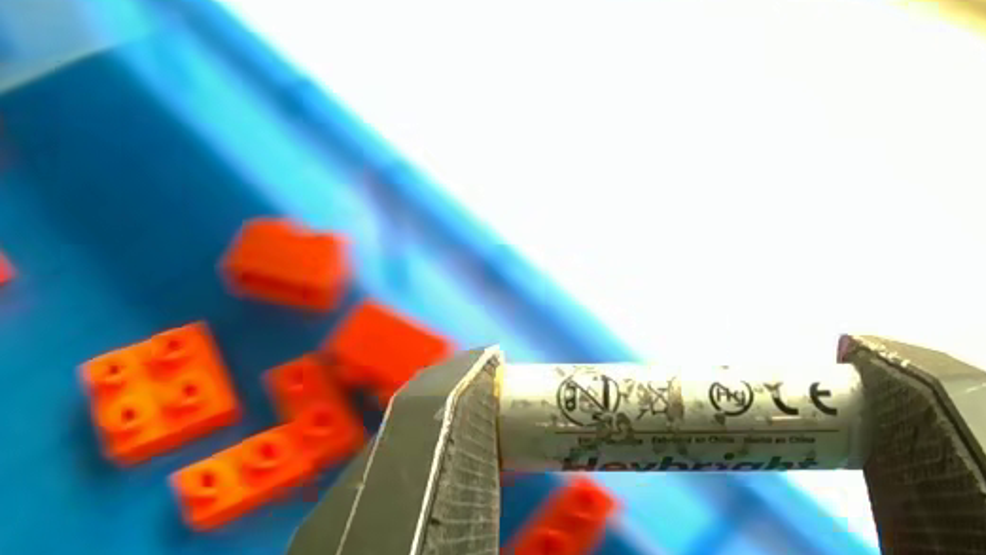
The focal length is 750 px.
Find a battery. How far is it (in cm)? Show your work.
Position in the image: (672, 419)
Edge pixels: (500, 420), (859, 413)
Size in pixels = √((859 - 500)² + (420 - 413)²) = 359 px
Actual size ≈ 4.5 cm
Depth = focal length × actual size / size in pixels = 750 × 4.5 / 359 = 9.4 cm
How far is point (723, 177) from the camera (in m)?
0.285
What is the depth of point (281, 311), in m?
0.219
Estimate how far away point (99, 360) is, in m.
0.201
